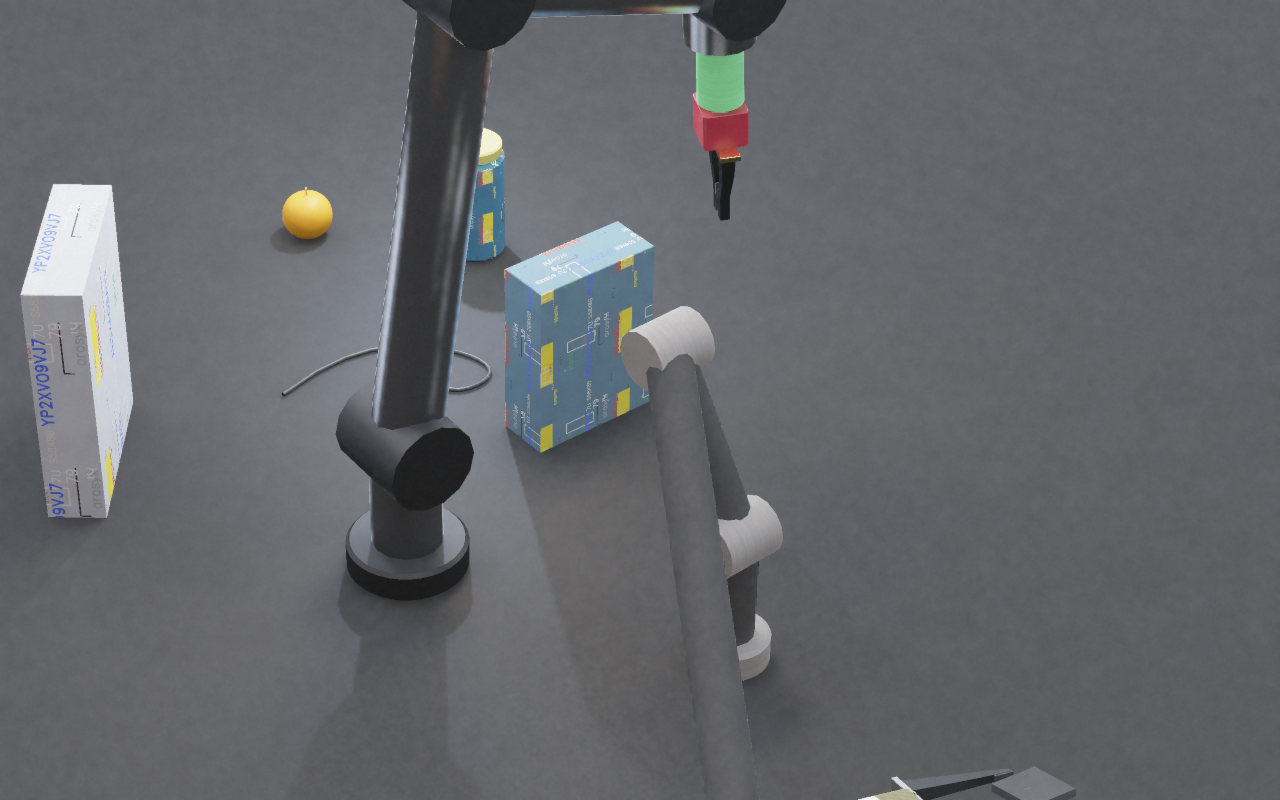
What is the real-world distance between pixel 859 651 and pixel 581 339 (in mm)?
468

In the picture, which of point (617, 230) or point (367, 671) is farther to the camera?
point (617, 230)

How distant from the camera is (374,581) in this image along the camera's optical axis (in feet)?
9.437

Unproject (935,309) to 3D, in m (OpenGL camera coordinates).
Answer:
(0.345, 0.106, -3.330)

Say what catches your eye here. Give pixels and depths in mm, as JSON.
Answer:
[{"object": "box", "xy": [78, 350], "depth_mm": 2853}]

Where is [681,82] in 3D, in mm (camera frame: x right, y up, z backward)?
(54, 417, -3740)

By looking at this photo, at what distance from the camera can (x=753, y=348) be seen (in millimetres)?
3258

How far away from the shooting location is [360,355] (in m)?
3.225

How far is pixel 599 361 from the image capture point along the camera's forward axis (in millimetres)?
3079

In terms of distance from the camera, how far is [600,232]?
3065 mm

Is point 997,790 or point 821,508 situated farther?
point 821,508

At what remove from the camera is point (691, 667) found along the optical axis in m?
2.510

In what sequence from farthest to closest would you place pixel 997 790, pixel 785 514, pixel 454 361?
pixel 454 361 > pixel 785 514 > pixel 997 790

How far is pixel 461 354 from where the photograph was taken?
10.592 feet

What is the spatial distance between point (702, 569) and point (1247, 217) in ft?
4.070

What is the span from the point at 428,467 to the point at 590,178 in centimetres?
82.8

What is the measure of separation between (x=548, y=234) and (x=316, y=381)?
0.399m

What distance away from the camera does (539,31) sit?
384.1 cm
